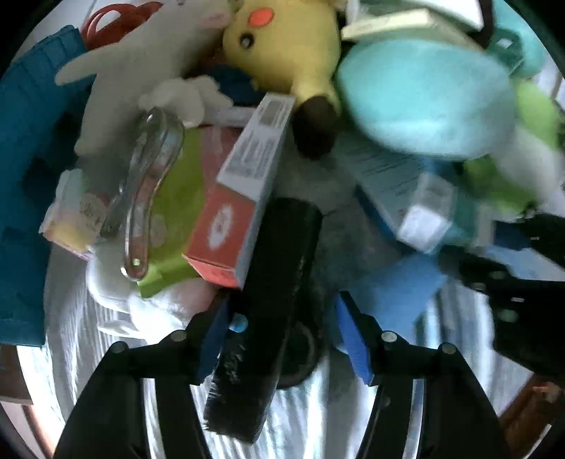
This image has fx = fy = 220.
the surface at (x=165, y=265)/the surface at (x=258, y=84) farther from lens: the surface at (x=258, y=84)
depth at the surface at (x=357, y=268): 15.5 cm
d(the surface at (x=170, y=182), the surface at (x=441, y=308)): 22.3 cm
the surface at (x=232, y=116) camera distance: 14.6 cm
